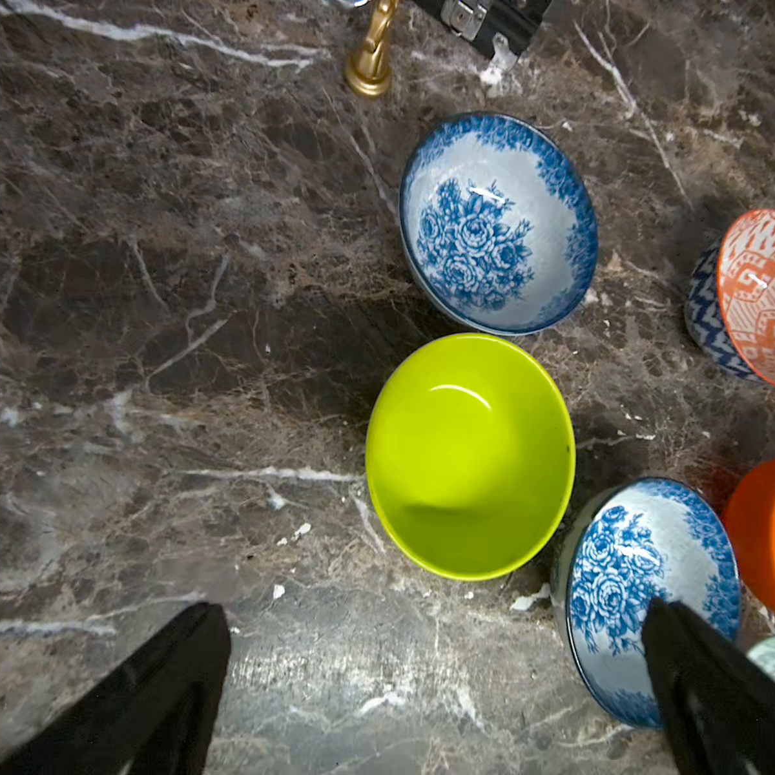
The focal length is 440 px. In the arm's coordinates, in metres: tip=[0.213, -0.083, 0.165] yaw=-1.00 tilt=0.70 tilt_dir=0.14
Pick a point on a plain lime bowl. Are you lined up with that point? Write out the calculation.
Plain lime bowl: pixel (469, 445)
Spot straight below the gripper: (343, 517)
Error right in the picture ≈ 0.071 m
Error up in the picture ≈ 0.037 m
Picture right, in the arm's axes = (cos(yaw), sin(yaw)) = (cos(-1.00), sin(-1.00)) = (0.540, -0.841)
Picture up, in the arm's axes = (-sin(yaw), cos(yaw)) = (0.841, 0.540)
Move = error right * picture right + error up * picture up = 0.071 * (0.540, -0.841) + 0.037 * (0.841, 0.540) = (0.069, -0.040) m
New position = tip + move = (0.213, -0.083) + (0.069, -0.040) = (0.282, -0.123) m
Distance to move = sqrt(0.069^2 + (-0.040)^2) = 0.080 m
Lined up (within 0.02 m)? 0.080 >= 0.02, so no
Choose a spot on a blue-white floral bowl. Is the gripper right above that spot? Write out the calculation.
Blue-white floral bowl: pixel (646, 544)
Spot straight below the gripper: (343, 517)
Error right in the picture ≈ 0.194 m
Error up in the picture ≈ -0.024 m
Picture right, in the arm's axes = (cos(yaw), sin(yaw)) = (cos(-1.00), sin(-1.00)) = (0.540, -0.841)
Picture up, in the arm's axes = (-sin(yaw), cos(yaw)) = (0.841, 0.540)
Move = error right * picture right + error up * picture up = 0.194 * (0.540, -0.841) + (-0.024) * (0.841, 0.540) = (0.085, -0.176) m
New position = tip + move = (0.213, -0.083) + (0.085, -0.176) = (0.298, -0.259) m
Distance to move = sqrt(0.085^2 + (-0.176)^2) = 0.195 m
Lined up (within 0.02 m)? 0.195 >= 0.02, so no
